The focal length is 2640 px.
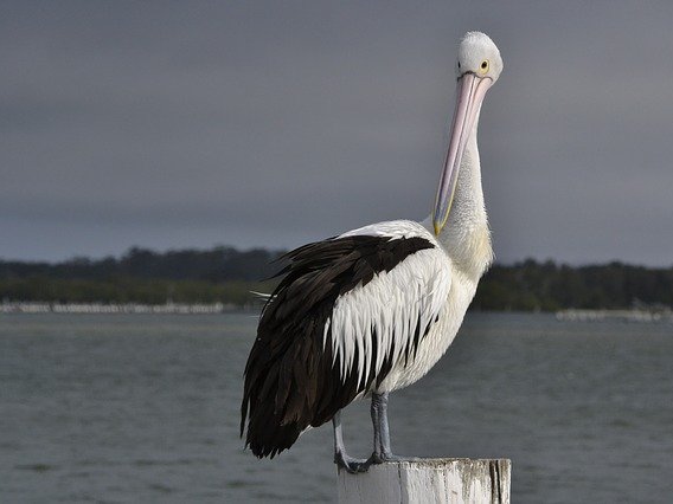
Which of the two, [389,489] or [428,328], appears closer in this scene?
[389,489]

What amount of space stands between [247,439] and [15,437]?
106ft

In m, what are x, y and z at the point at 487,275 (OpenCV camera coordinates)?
(0.59, 0.09, 10.30)

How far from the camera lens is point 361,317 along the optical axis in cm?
944

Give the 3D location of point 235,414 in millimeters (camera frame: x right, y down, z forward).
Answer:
(-1907, 3067, 49740)

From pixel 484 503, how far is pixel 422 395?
181 ft

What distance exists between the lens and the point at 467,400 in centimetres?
6274

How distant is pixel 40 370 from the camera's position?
79.8 m

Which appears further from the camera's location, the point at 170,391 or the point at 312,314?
the point at 170,391

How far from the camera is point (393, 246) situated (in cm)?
937

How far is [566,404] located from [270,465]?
28057 millimetres

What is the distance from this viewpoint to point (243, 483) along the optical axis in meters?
31.3

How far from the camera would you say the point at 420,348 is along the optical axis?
9.86 m

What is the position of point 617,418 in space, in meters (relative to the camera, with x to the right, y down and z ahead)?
(5.70, 3.37, 53.57)

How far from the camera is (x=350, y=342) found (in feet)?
30.7

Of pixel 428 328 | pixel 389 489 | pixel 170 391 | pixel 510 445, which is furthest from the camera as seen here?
pixel 170 391

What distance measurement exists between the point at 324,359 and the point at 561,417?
44583mm

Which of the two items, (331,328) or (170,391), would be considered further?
(170,391)

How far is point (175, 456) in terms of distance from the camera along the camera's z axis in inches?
1424

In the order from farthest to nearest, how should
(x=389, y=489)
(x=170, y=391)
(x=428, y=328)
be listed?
1. (x=170, y=391)
2. (x=428, y=328)
3. (x=389, y=489)

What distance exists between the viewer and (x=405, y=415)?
53.8 m

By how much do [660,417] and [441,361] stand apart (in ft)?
145

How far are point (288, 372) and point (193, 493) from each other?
20.5 m
